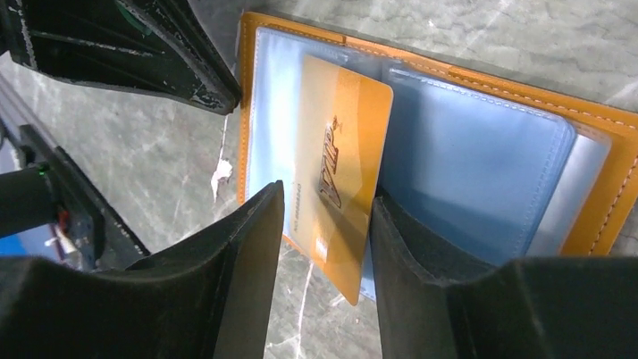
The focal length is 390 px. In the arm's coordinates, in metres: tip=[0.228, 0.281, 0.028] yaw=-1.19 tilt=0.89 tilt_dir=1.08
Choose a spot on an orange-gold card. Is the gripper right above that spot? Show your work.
Orange-gold card: at (347, 100)
Where the gripper would land: (326, 190)
Gap right in the picture ≈ 0.010 m
Gap up in the picture ≈ 0.037 m
Picture right, in the arm's axes = (cos(yaw), sin(yaw)) = (cos(-1.19), sin(-1.19)) = (0.372, -0.928)
Picture up, in the arm's axes = (-sin(yaw), cos(yaw)) = (0.928, 0.372)
Move = gap right × picture right + gap up × picture up = 0.010 × (0.372, -0.928) + 0.037 × (0.928, 0.372) = (0.038, 0.004) m
Target = tip + move = (0.228, 0.281) + (0.038, 0.004) = (0.266, 0.285) m
Distance to move = √(0.038² + 0.004²) = 0.038 m
Lined up (within 0.02 m)? 0.038 ≥ 0.02, so no
